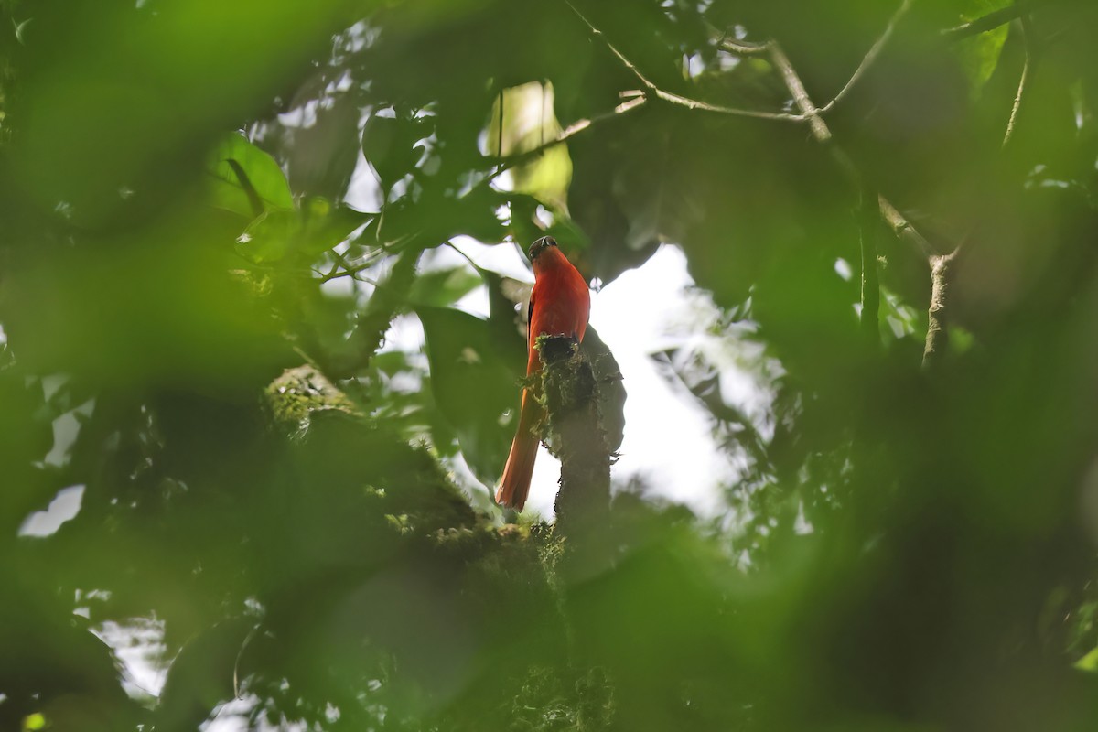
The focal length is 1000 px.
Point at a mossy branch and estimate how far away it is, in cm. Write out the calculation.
Pixel: (575, 433)
Edge pixels: (561, 336), (589, 524)
Span in the image = sqrt((589 - 561)^2 + (524 - 336)^2) = 190 px
True span: about 12.5 cm
Depth = focal length * true span / span in the image = 1000 * 12.5 / 190 = 65.8 cm
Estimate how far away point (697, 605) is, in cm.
41.8
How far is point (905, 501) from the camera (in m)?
0.412
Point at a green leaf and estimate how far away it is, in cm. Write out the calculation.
Pixel: (471, 385)
Edge pixels: (446, 308), (498, 478)
Span in the image = sqrt((498 - 446)^2 + (478 - 308)^2) = 178 px
True span: about 13.5 cm
Depth = focal length * true span / span in the image = 1000 * 13.5 / 178 = 75.8 cm
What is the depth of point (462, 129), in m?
0.668
